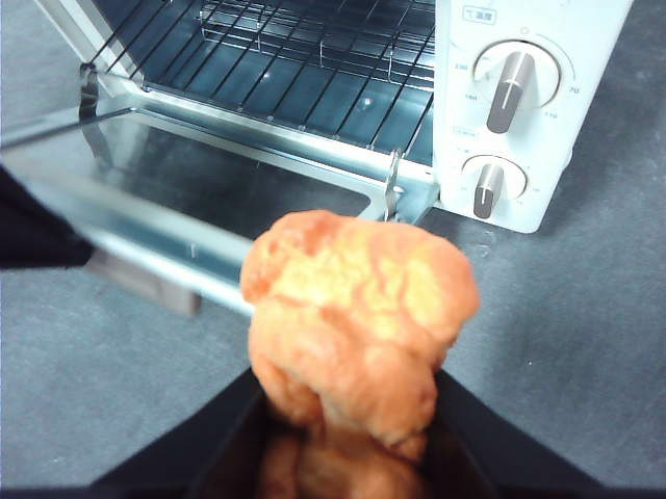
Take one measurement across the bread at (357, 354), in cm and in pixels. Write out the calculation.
True size ≈ 3.9 cm
Opposite edges: (249, 354), (445, 354)
Apparent size = 445 - 249 = 196 px
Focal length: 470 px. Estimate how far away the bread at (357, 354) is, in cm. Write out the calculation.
Distance from the camera = focal length · true size / apparent size = 470 · 3.9 / 196 = 9.4 cm
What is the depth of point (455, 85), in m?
0.223
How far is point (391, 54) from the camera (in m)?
0.398
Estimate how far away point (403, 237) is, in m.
0.097
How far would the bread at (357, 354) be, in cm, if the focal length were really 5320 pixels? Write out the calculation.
Distance from the camera = focal length · true size / apparent size = 5320 · 3.9 / 196 = 105.9 cm
